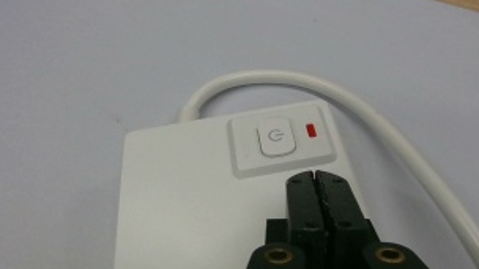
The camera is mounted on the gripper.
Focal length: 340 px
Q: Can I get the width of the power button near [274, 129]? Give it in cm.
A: 1.3 centimetres
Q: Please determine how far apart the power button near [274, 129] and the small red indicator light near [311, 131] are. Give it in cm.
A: 1.4 centimetres
